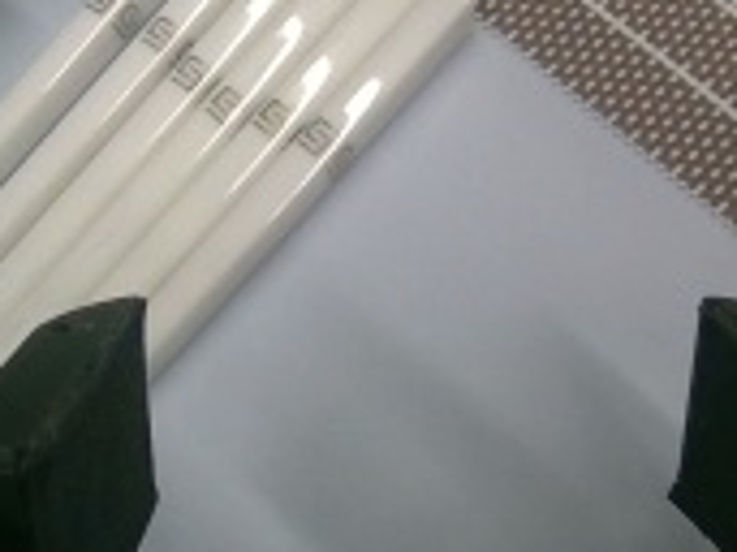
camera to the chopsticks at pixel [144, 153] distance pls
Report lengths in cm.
About 13.3 cm
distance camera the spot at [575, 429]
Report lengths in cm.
About 12.0 cm
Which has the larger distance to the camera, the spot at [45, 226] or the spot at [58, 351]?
The spot at [45, 226]
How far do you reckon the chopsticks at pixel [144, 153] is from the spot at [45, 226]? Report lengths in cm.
About 1.7 cm
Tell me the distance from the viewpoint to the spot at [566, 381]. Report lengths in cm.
About 12.2 cm
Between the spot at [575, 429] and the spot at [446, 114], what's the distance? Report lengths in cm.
About 4.8 cm
